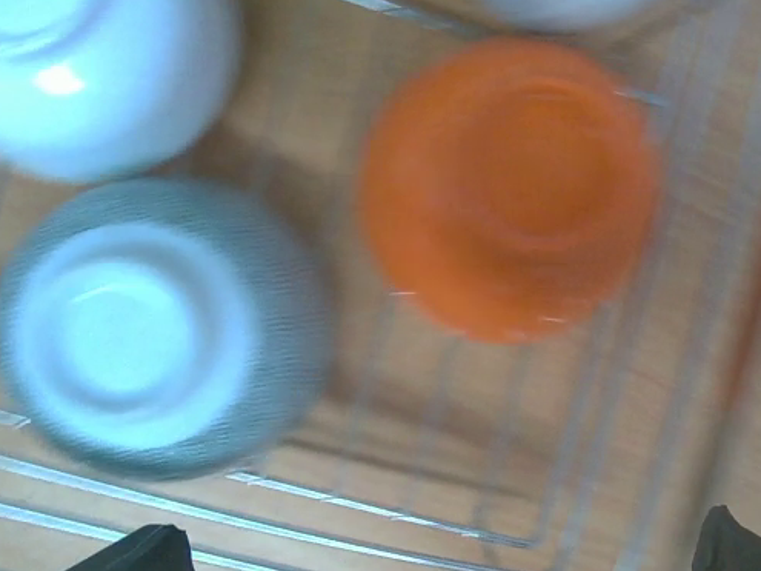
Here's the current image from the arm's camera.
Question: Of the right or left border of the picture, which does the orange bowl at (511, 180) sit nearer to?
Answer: right

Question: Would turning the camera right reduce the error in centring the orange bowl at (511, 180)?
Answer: yes

